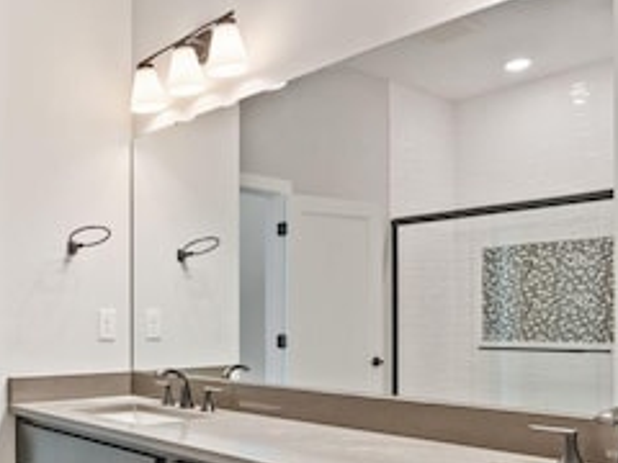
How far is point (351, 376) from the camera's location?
220 centimetres

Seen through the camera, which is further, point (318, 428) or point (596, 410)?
point (318, 428)

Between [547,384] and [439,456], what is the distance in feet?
1.01

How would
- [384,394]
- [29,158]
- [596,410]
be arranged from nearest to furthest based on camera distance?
[596,410] → [384,394] → [29,158]

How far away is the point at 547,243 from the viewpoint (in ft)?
6.27

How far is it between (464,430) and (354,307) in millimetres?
503

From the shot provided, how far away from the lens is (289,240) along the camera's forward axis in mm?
2471

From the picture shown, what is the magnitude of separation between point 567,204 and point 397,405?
2.20ft

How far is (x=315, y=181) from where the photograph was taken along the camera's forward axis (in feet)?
7.98

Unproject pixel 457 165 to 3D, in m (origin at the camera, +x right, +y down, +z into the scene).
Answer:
(0.36, -0.16, 2.09)

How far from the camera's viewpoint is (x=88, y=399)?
2547 millimetres

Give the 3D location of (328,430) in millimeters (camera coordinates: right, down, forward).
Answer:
(47, 606, 2133)

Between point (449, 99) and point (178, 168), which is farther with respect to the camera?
point (178, 168)

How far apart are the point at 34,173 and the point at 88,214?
28 cm

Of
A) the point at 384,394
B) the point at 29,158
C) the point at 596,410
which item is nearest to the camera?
the point at 596,410

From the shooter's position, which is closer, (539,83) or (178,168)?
(539,83)

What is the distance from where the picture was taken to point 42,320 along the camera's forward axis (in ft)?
8.09

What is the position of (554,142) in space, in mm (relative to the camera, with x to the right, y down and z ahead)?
(551, -197, 1941)

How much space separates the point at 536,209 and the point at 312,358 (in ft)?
2.62

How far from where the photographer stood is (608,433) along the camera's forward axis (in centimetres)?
171

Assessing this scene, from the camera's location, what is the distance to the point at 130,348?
276 centimetres

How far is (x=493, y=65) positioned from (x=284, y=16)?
753mm

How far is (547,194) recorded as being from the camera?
6.33 feet
